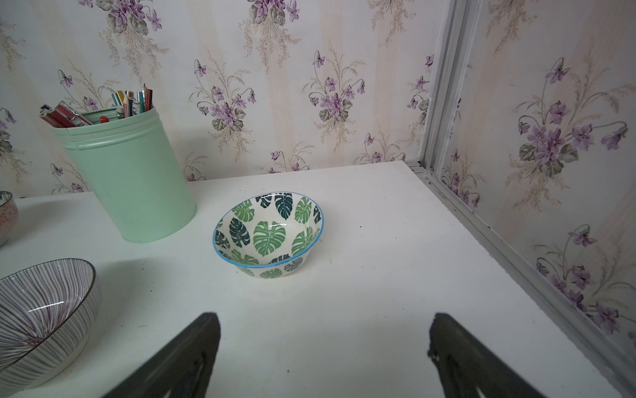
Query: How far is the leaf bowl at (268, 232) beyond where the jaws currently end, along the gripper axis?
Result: approximately 0.196 meters
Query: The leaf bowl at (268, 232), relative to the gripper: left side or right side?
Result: left
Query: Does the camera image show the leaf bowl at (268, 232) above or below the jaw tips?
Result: above
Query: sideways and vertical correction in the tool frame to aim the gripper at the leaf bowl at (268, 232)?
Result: left by 0.074 meters / down by 0.093 meters
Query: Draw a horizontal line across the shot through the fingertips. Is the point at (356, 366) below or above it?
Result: below
